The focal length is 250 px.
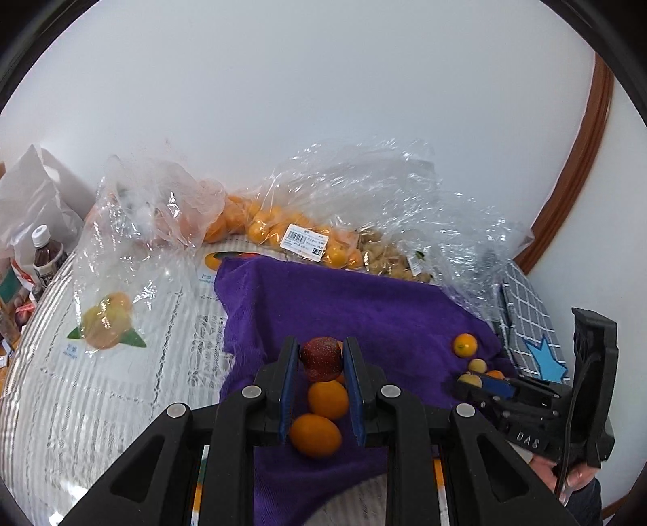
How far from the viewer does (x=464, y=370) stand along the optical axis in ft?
0.859

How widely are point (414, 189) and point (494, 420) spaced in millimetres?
345

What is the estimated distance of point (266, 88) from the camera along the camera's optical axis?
26.9cm

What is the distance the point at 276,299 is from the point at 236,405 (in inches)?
7.12

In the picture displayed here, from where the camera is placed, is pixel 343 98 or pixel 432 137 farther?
pixel 432 137

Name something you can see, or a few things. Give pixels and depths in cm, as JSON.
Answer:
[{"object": "dark red fruit", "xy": [322, 358], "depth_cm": 11.7}]

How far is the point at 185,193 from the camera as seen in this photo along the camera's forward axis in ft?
0.806

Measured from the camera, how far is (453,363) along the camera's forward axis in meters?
0.267

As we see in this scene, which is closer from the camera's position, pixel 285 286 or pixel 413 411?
pixel 413 411

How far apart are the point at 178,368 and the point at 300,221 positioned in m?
0.247

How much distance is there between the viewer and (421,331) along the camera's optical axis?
11.61 inches

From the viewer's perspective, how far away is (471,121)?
0.322 m

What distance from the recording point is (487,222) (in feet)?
0.894

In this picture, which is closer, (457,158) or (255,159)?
(255,159)

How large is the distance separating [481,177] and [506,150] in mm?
96

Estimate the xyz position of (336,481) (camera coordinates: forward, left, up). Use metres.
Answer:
(0.116, -0.010, -0.123)

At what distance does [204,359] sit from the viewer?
0.187m

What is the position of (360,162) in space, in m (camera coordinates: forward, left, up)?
(0.352, -0.063, 0.181)
